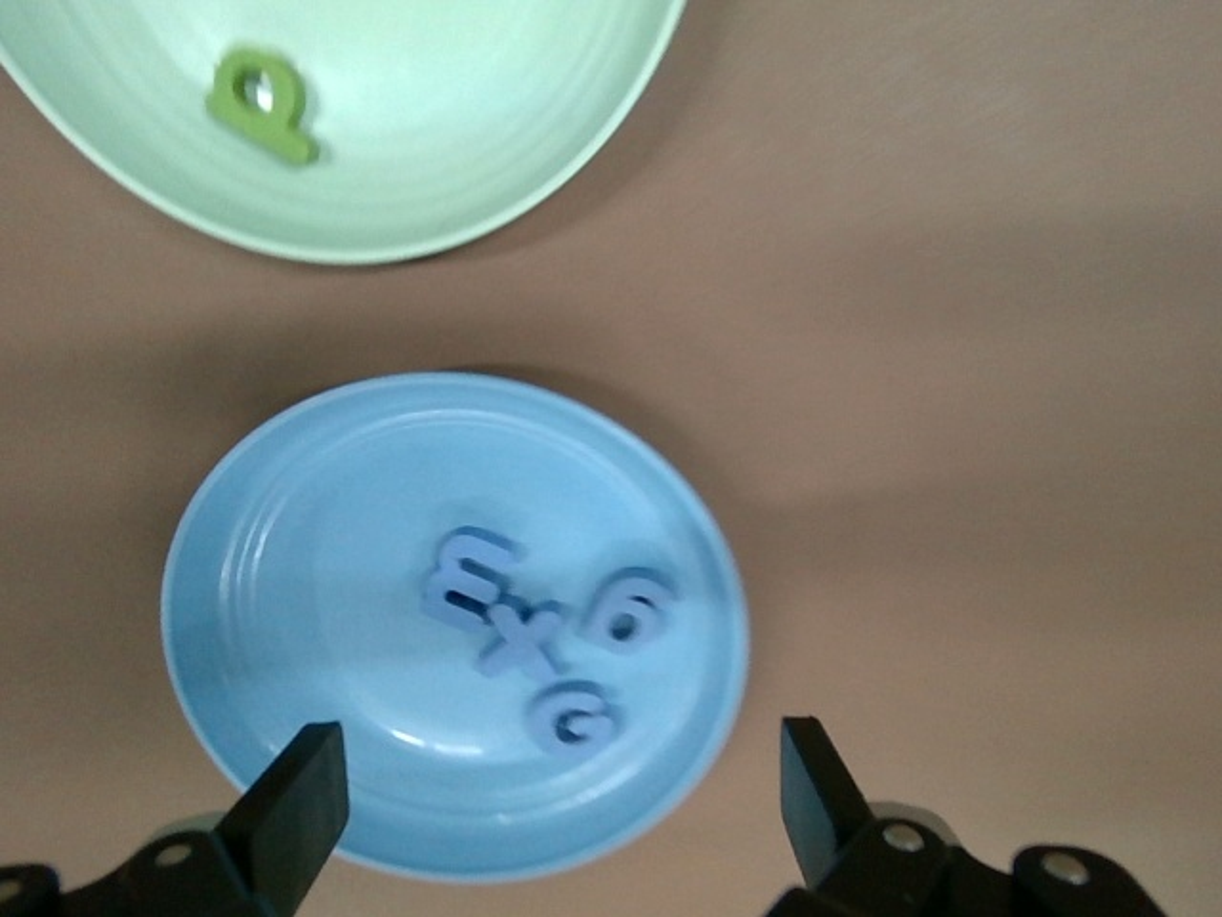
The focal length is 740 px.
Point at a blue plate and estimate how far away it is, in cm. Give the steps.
Location: (268, 574)
Edge pixels: (214, 468), (698, 781)
Apparent size = sqrt((698 - 214)^2 + (781 - 468)^2) = 576 px
Physical size: about 19.2 cm
Distance = focal length * physical size / apparent size = 740 * 19.2 / 576 = 24.7 cm
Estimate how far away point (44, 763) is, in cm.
28.5
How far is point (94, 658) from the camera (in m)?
0.271
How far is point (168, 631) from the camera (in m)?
0.233
